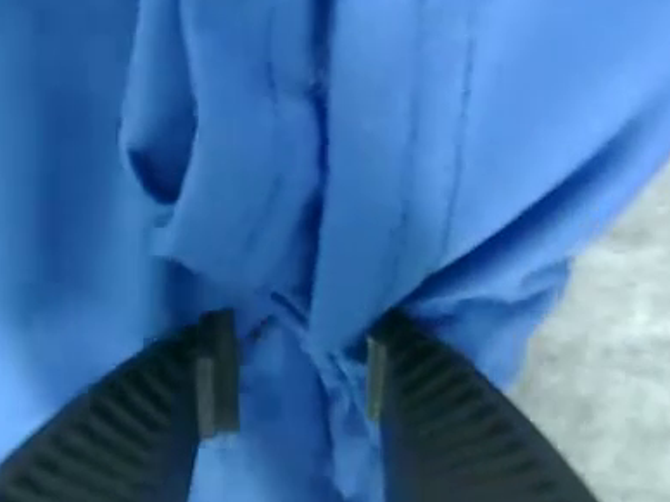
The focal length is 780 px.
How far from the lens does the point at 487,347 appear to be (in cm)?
13.1

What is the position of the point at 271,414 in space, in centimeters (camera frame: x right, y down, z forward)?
(-1.1, 2.8, 13.5)

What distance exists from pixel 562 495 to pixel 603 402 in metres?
0.060

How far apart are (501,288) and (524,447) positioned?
0.109 feet

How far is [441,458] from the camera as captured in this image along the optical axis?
9.7 centimetres

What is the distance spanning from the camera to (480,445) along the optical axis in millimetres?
99

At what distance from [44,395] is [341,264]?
0.056 m

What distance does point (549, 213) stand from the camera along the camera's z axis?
0.400ft

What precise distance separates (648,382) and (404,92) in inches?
2.84

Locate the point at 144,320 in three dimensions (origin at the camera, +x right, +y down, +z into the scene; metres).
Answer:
(-0.032, 0.012, 0.130)

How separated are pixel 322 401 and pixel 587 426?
0.165ft

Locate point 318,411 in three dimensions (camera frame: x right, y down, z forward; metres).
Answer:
(-0.003, 0.027, 0.135)

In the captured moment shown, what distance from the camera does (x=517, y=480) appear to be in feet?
0.305

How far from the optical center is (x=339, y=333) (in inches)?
5.05

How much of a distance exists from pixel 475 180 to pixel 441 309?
0.075 feet

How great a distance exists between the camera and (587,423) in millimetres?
148

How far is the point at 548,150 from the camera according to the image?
0.387 ft

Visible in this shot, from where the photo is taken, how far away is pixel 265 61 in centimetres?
11.1
